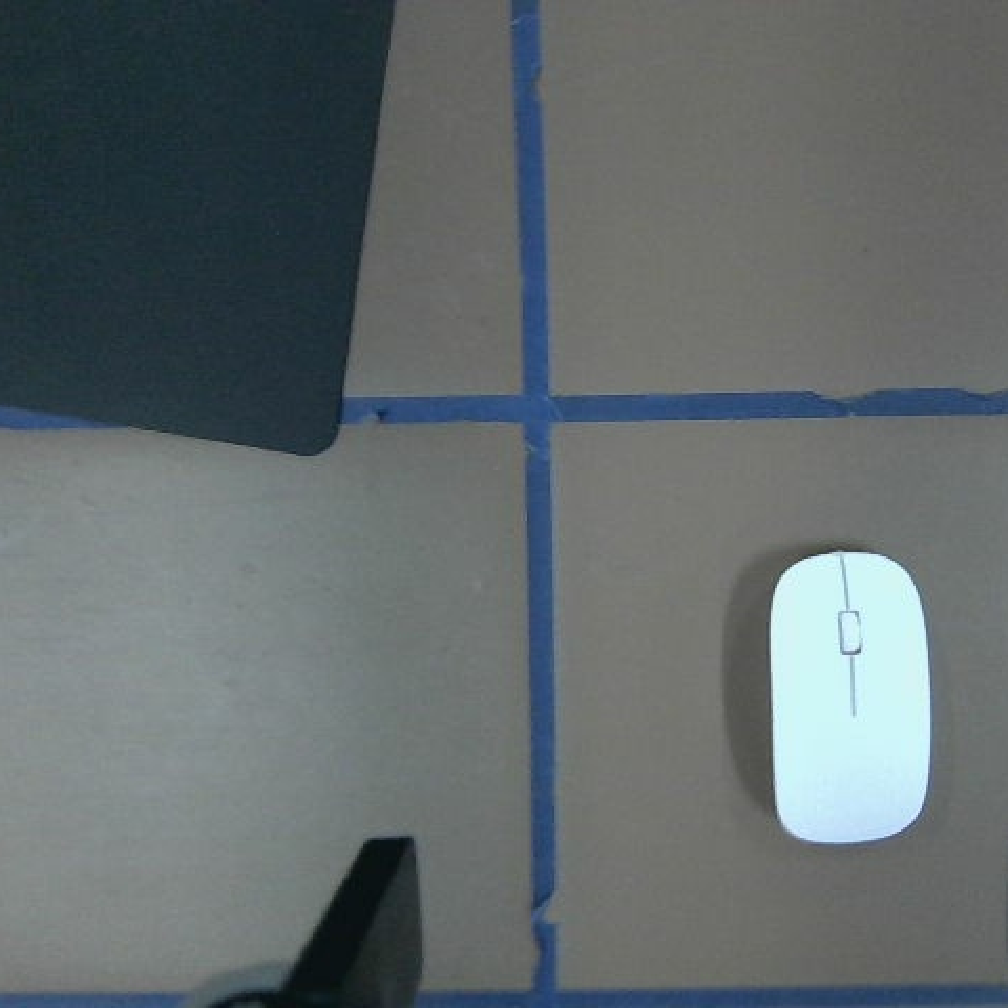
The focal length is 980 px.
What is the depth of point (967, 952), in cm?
39.4
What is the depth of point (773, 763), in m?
0.382
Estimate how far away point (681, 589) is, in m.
0.373
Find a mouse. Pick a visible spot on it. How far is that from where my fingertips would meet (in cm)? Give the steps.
Where the fingertips would meet: at (708, 855), depth ≈ 16.0 cm
Mouse: at (849, 649), depth ≈ 35.3 cm
Forward = object depth - fingertip depth = 35.3 - 16.0 = 19.3 cm
Right of the fingertips ≈ 6.5 cm
Down from the fingertips ≈ -0.5 cm
Straight-line distance = √(forward² + right² + down²) = √(19.3² + 6.5² + (-0.5)²) = 20.4 cm
